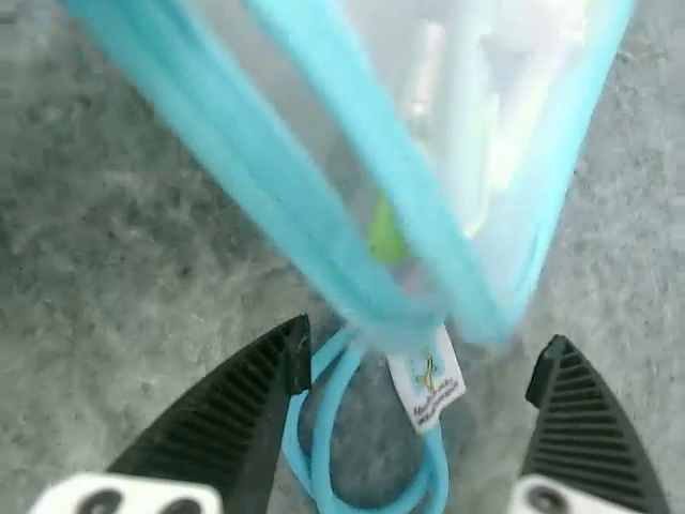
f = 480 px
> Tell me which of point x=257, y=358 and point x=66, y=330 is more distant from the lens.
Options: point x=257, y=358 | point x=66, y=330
point x=66, y=330
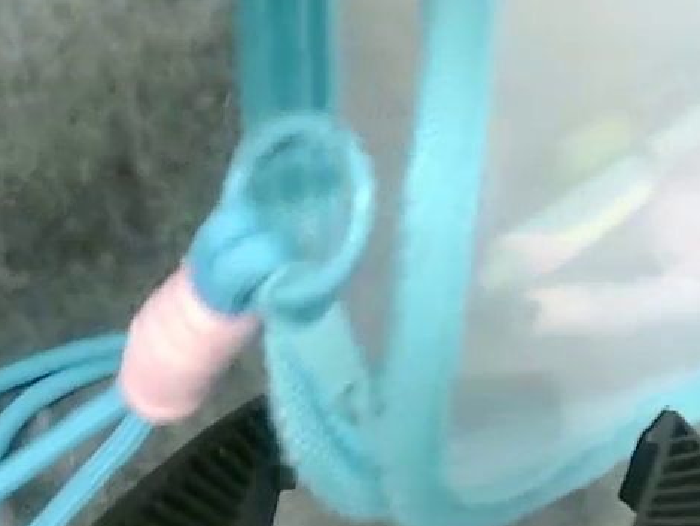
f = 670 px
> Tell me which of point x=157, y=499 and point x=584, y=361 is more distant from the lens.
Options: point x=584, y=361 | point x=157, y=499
point x=584, y=361
